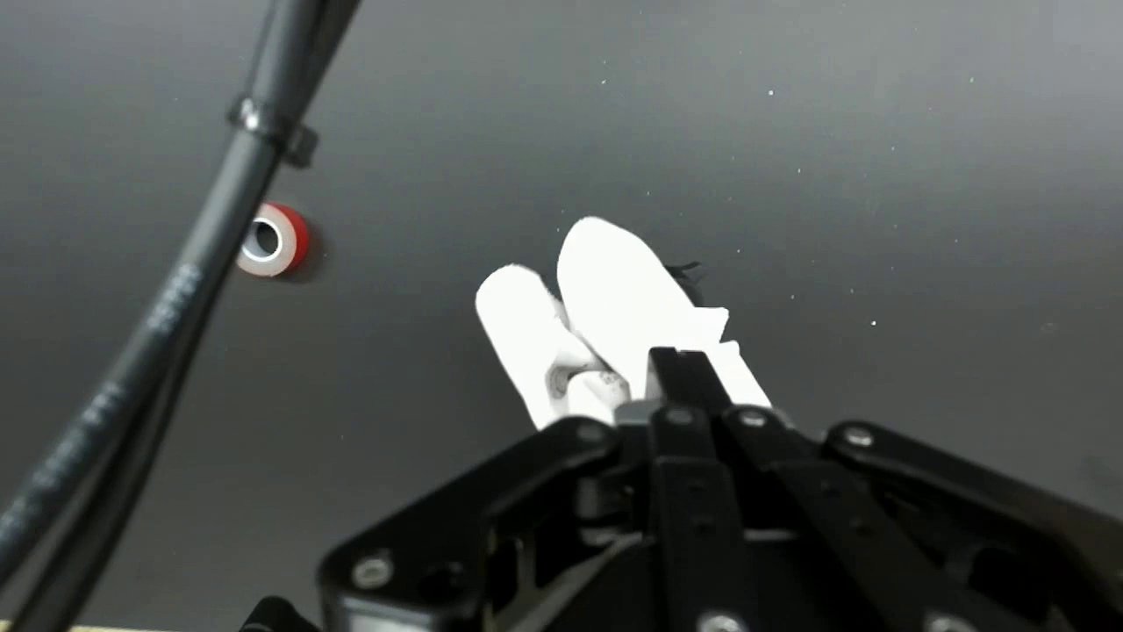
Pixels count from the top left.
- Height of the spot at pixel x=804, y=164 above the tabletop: 0mm
